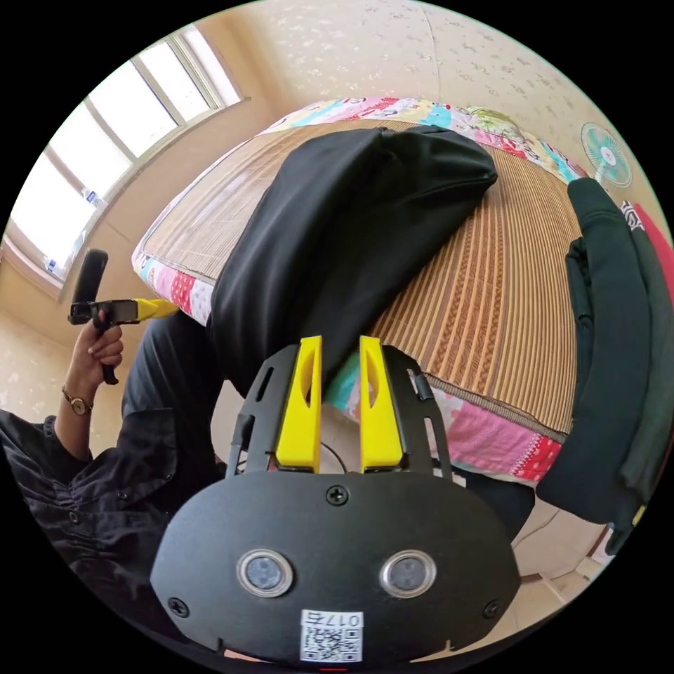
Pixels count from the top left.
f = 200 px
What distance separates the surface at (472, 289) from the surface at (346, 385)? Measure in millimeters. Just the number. 201
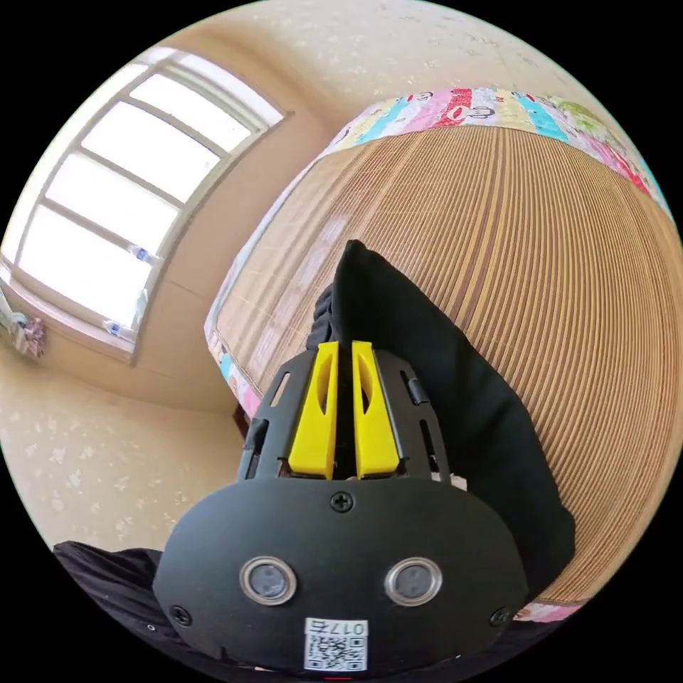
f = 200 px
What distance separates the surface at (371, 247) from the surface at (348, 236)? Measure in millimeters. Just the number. 82
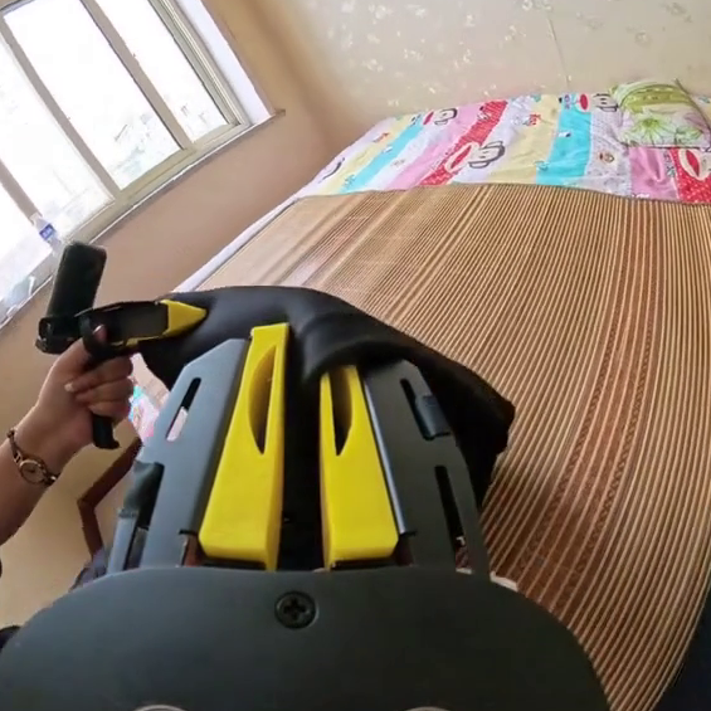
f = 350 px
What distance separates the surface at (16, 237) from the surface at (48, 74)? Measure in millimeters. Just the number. 818
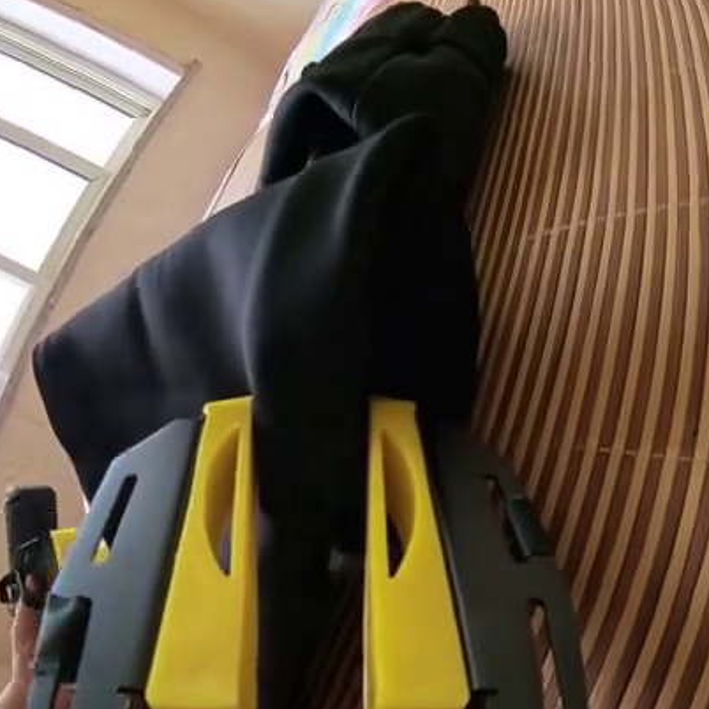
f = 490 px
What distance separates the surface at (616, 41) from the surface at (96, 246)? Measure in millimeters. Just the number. 1589
